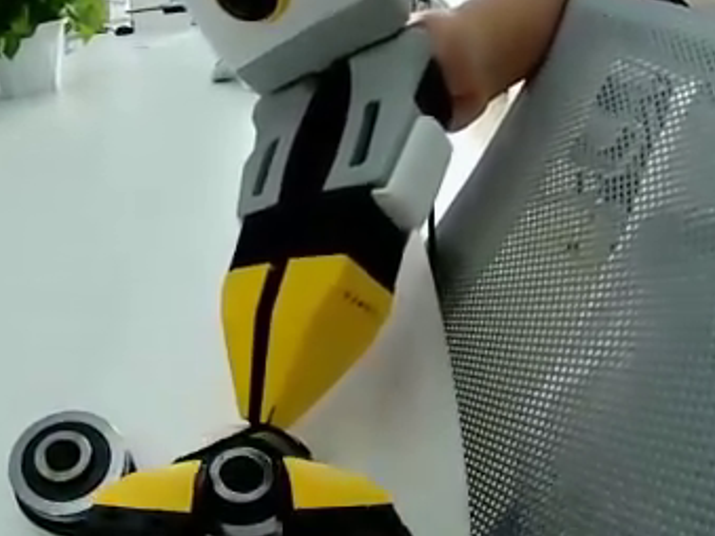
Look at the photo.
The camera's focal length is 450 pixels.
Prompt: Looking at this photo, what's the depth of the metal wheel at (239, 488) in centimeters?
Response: 11.7 cm

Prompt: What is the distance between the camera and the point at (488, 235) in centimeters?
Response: 23.8 cm

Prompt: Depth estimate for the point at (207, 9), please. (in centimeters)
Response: 13.3 cm

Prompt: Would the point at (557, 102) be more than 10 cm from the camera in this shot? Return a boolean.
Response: true

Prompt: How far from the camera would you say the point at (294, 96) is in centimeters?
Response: 16.8 cm

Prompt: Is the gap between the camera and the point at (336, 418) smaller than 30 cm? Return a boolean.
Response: true

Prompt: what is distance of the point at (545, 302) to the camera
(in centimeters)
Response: 18.7 cm

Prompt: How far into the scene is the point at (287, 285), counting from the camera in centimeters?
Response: 12.4 cm

